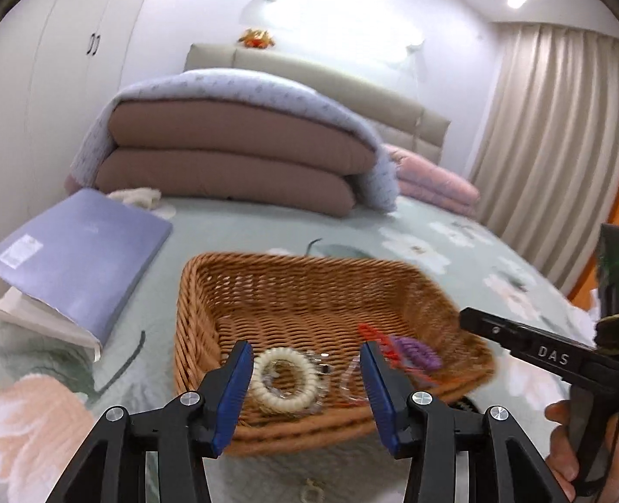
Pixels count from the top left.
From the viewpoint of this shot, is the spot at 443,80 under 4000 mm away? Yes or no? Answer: Yes
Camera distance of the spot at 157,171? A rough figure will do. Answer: The camera is 47 cm from the spot at 157,171.
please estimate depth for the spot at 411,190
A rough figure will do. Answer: Estimated at 126 cm.
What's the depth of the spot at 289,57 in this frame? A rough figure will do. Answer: I'd say 132 cm.
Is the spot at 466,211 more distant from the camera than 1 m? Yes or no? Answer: Yes
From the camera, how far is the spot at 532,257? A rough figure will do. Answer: Roughly 138 cm from the viewpoint.
